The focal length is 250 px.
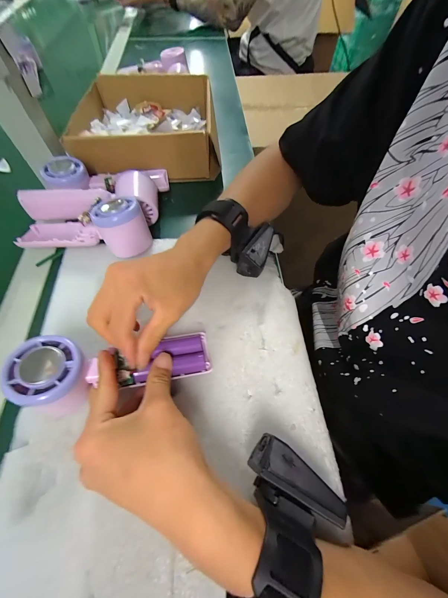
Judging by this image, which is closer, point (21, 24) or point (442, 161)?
point (442, 161)

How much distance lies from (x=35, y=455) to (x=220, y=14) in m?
1.160

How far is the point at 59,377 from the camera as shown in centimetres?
19.6

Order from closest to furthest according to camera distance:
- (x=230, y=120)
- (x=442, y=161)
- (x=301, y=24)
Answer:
(x=442, y=161)
(x=230, y=120)
(x=301, y=24)

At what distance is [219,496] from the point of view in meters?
0.144

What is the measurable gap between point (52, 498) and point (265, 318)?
0.242 meters

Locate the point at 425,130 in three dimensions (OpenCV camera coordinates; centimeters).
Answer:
(14.7, -12.3, 18.0)

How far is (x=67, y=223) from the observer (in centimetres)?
32.8

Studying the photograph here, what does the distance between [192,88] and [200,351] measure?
48.0 centimetres

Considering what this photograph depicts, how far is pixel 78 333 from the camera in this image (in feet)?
0.888

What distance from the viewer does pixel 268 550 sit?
13.8cm

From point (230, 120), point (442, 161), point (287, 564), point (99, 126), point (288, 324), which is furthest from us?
point (230, 120)

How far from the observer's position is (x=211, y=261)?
9.64 inches

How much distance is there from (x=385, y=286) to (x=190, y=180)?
326mm

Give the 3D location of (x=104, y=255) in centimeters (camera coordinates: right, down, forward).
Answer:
(-15.1, -5.5, 31.3)

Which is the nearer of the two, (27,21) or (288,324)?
(288,324)

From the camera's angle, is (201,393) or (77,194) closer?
(201,393)

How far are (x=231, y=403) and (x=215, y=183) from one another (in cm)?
33.5

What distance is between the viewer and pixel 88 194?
31.7 centimetres

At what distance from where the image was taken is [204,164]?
1.266 ft

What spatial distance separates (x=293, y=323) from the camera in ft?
0.896

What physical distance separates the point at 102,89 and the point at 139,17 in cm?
69.1

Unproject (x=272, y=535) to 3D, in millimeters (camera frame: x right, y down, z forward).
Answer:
(28, 138, 144)
